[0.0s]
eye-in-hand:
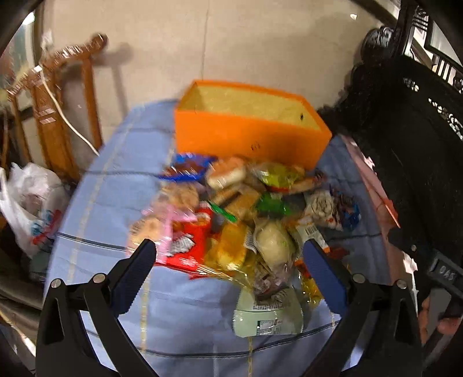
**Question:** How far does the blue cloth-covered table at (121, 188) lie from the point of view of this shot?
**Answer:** about 32.7 cm

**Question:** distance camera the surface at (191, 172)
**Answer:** about 31.8 cm

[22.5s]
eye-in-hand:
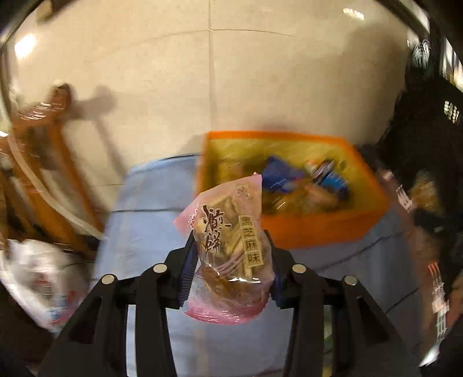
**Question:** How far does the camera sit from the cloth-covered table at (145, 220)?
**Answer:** about 29.0 cm

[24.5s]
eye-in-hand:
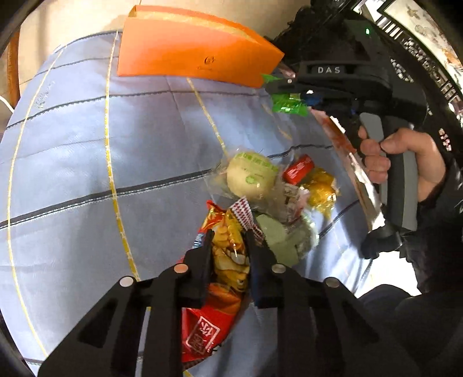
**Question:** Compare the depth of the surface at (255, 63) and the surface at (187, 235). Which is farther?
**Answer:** the surface at (255, 63)

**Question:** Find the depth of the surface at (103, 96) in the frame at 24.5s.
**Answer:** about 19.6 cm

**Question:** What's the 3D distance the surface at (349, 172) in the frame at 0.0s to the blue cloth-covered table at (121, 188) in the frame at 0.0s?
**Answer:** about 60.1 cm

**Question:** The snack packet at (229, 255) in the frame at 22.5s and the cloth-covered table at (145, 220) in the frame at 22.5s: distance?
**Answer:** about 25.3 cm

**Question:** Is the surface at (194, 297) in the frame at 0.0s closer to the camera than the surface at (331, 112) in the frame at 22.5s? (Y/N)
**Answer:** Y

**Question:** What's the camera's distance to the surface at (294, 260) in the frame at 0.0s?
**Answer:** about 25.5 cm

